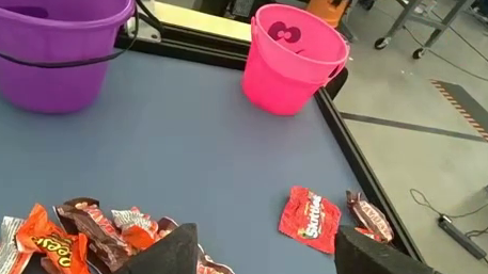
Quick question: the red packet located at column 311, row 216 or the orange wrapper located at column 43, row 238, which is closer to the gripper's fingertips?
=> The orange wrapper.
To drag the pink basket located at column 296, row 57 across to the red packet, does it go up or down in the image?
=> Down.
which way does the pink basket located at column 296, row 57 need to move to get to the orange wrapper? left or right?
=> Left.
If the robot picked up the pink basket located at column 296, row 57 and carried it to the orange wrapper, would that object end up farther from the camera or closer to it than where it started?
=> Closer.
